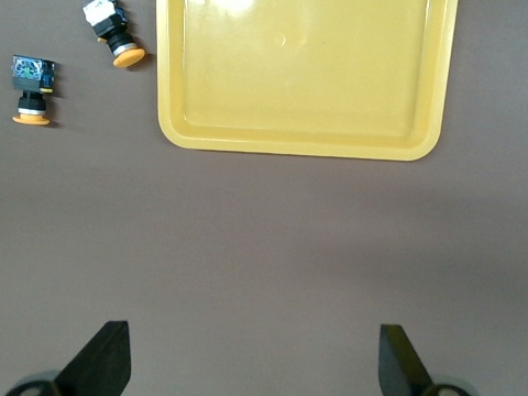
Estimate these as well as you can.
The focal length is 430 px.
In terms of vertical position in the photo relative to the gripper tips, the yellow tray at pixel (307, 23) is further up.
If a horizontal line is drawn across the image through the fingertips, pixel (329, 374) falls below it.
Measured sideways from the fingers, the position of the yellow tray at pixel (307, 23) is 3.9 cm to the right.
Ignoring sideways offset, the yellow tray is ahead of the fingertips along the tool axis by 35.9 cm.
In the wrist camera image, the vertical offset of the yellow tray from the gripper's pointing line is 20.1 cm up.
